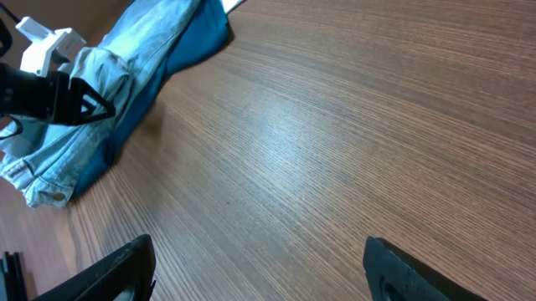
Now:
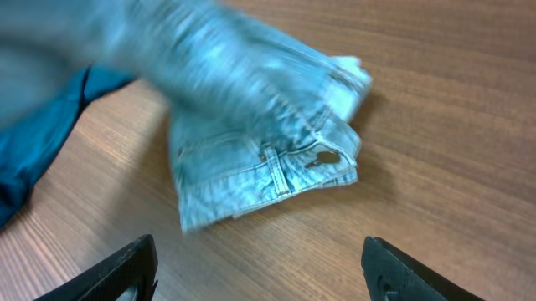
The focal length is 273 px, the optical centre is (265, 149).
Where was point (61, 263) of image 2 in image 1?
[144, 221]
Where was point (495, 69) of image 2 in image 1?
out of view
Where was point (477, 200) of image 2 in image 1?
out of view
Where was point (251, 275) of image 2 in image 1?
[333, 262]
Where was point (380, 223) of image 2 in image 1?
[500, 227]
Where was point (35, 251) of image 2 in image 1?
[123, 207]
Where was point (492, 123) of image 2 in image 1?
out of view
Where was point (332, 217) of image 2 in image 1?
[433, 212]
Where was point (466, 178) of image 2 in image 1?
out of view
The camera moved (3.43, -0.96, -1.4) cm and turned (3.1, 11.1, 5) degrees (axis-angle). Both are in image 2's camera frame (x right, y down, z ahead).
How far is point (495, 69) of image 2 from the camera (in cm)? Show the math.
Match in image 1: out of view, so can't triangulate
Depth by eye ≈ 25.8 cm
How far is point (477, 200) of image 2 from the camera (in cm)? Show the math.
Match in image 1: out of view, so can't triangulate
Depth by eye ≈ 21.9 cm
